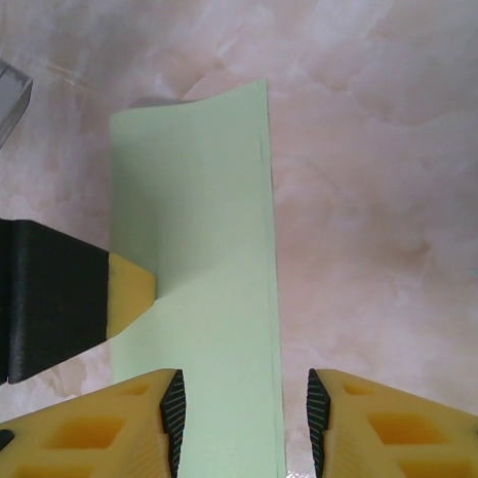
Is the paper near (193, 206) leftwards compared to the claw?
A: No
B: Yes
B

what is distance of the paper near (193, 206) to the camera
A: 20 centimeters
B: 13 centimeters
A

